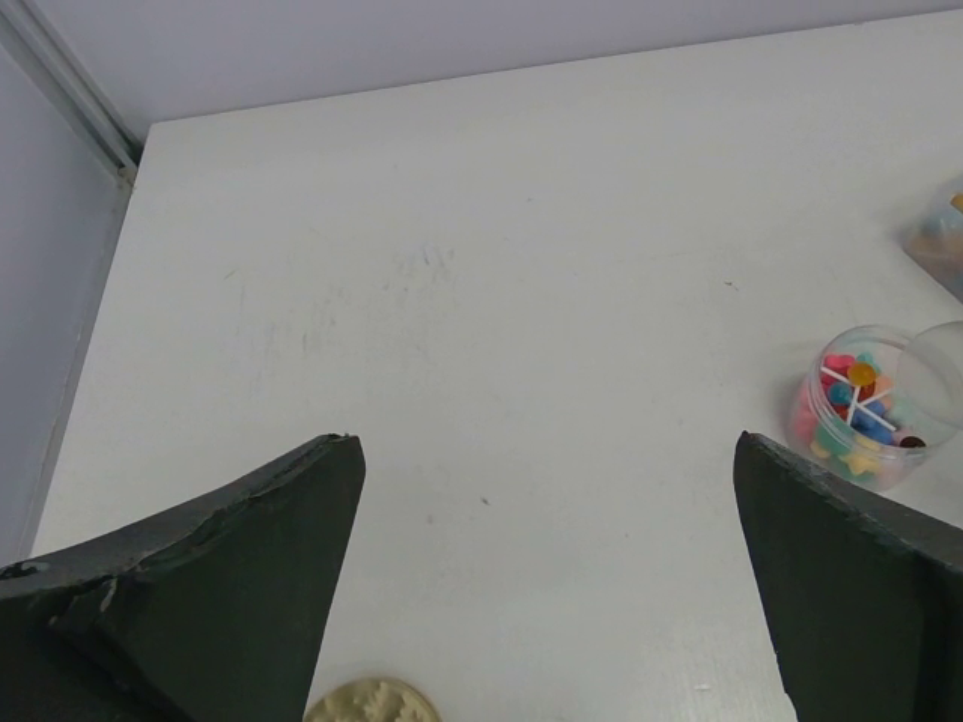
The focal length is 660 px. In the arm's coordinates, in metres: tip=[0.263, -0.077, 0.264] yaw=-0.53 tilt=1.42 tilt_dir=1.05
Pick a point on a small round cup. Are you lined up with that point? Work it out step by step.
Small round cup: pixel (871, 447)
Where the gripper would land if lowered straight down: (571, 632)
Offset right in the picture ≈ 0.166 m
Offset up in the picture ≈ 0.085 m
Picture right, in the arm's axes = (cos(yaw), sin(yaw)) = (cos(-0.53), sin(-0.53)) = (0.863, -0.506)
Picture up, in the arm's axes = (-sin(yaw), cos(yaw)) = (0.506, 0.863)
Move = offset right × picture right + offset up × picture up = 0.166 × (0.863, -0.506) + 0.085 × (0.506, 0.863) = (0.186, -0.011) m
New position = tip + move = (0.263, -0.077) + (0.186, -0.011) = (0.449, -0.088) m
Distance to move = √(0.186² + (-0.011)²) = 0.186 m
Lined up (within 0.02 m)? 0.186 ≥ 0.02, so no
